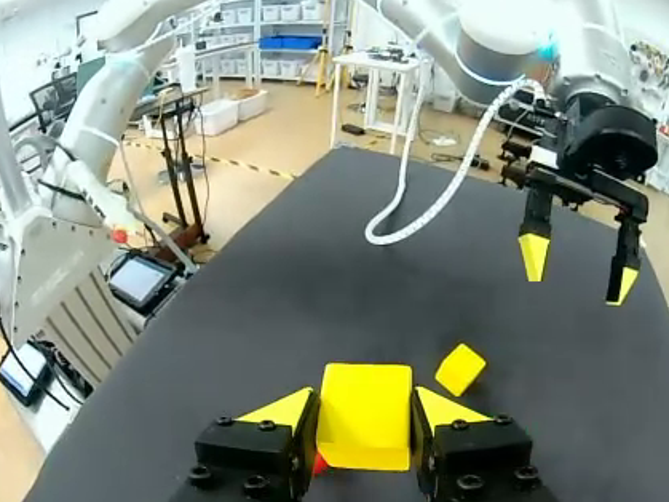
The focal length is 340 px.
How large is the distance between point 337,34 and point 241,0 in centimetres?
160.2

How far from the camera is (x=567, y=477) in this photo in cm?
19.5

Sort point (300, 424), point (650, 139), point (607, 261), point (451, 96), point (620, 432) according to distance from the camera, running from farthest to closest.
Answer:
point (451, 96) → point (607, 261) → point (620, 432) → point (650, 139) → point (300, 424)

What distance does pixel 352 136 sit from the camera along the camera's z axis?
2.80 metres

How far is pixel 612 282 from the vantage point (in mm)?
231

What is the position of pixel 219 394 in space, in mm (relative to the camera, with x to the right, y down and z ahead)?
(-106, 125, 271)

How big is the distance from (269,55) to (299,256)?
15.577 feet

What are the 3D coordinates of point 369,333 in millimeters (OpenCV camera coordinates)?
(34, 82, 330)

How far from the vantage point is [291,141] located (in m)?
2.62

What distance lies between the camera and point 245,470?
6.3 cm

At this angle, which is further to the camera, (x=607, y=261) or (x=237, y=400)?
(x=607, y=261)

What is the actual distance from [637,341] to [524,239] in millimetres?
285

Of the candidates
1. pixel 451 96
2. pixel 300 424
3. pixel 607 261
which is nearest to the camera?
pixel 300 424

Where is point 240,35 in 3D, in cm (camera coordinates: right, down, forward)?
(-146.5, -313.7, 409.2)

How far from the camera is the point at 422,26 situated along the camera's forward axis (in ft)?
1.28

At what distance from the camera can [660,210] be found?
7.663 feet

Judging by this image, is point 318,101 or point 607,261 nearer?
point 607,261

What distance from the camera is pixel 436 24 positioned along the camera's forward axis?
0.38m

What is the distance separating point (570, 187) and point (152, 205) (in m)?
2.17

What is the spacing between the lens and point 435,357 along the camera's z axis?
12.10 inches

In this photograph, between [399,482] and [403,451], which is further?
[399,482]

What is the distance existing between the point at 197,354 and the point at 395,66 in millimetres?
2083

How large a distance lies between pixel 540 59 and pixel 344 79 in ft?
13.31
